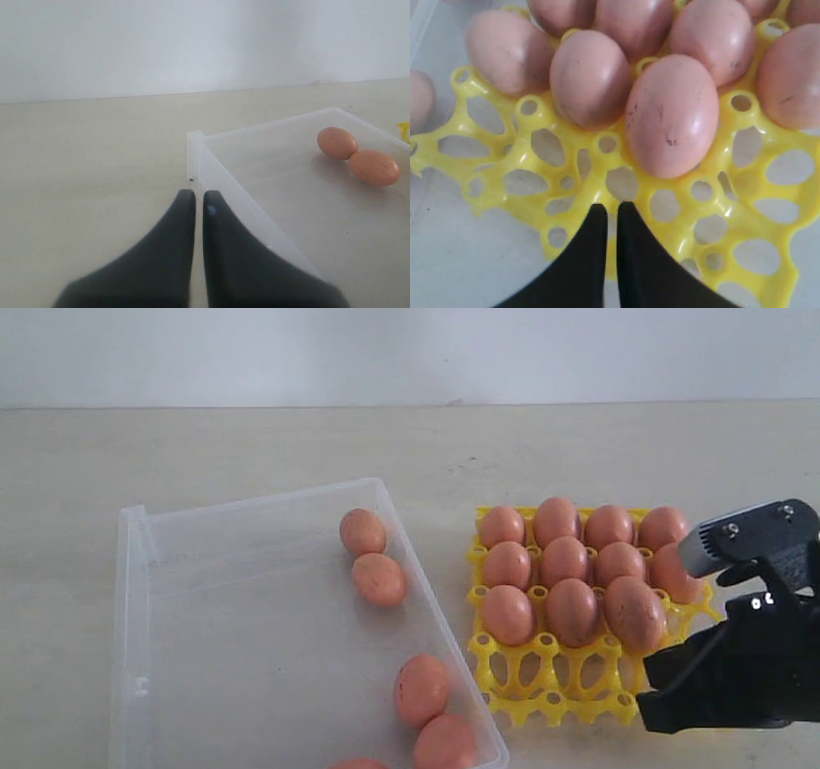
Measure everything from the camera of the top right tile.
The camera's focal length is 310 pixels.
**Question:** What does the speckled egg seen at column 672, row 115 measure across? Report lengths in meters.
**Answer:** Best guess: 0.042 m.

